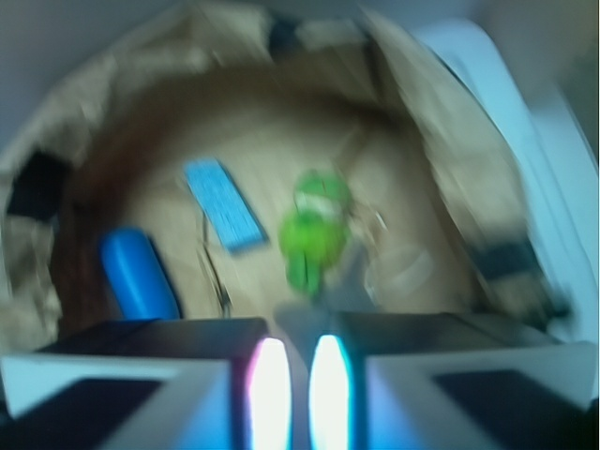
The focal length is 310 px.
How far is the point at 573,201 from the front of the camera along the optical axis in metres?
0.186

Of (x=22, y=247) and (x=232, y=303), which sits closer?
(x=22, y=247)

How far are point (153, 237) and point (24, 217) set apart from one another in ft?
0.264

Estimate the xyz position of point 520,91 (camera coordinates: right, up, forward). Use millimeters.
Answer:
(161, 94, 196)

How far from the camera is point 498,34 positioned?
199 mm

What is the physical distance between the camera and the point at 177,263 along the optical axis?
0.213 m

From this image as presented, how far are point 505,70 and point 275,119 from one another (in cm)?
16.3

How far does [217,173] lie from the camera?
20.7 cm

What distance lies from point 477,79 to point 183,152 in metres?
0.208

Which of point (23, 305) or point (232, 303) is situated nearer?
point (23, 305)

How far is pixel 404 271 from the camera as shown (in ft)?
0.637

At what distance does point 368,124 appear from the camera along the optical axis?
204 mm

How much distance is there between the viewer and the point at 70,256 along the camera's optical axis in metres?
0.196

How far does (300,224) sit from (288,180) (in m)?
0.033

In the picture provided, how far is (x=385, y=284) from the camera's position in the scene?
7.67 inches

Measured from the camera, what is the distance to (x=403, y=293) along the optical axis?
193 mm

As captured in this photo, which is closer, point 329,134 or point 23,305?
point 23,305

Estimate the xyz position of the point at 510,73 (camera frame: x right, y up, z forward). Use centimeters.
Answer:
(15.5, 10.8, 19.8)

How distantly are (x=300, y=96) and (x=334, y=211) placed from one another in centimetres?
7.9

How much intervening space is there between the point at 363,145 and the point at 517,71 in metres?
0.121

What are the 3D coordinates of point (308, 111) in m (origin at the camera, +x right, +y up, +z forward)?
(0.016, 0.080, 0.207)
